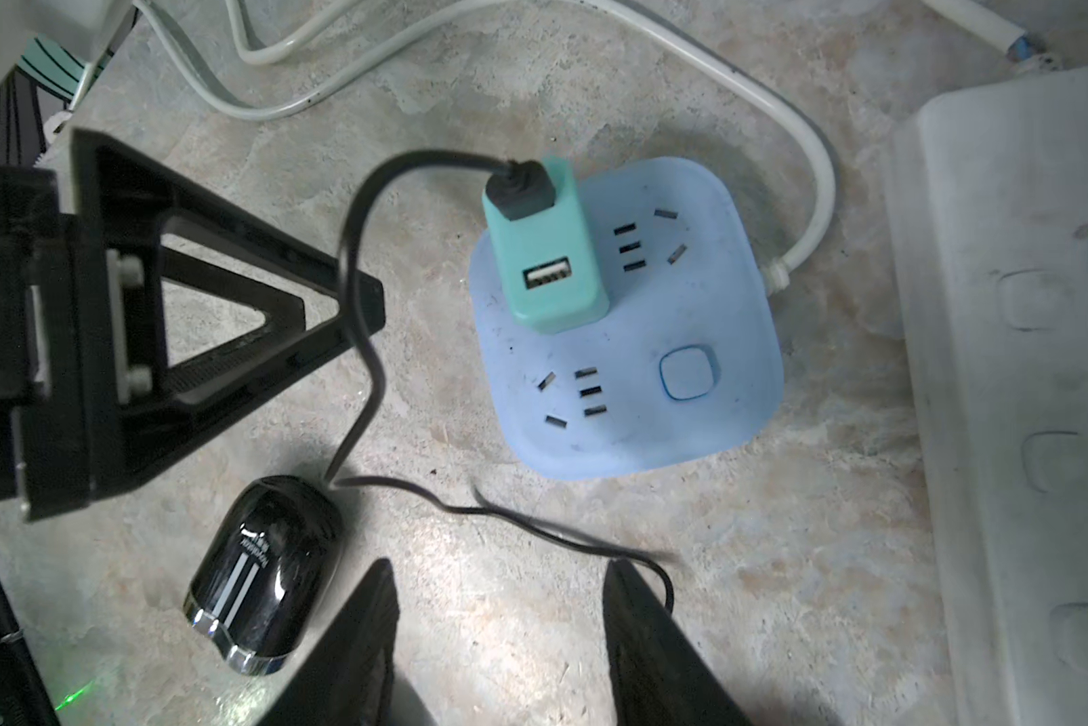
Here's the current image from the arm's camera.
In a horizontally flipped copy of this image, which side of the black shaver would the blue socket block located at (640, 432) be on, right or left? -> left
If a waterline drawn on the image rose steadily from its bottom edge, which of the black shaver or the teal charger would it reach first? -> the black shaver
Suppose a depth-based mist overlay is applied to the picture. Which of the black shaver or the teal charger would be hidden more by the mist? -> the black shaver
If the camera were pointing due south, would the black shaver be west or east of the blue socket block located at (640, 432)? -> east
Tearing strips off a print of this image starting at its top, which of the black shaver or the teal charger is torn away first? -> the teal charger
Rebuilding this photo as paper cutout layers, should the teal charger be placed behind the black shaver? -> no
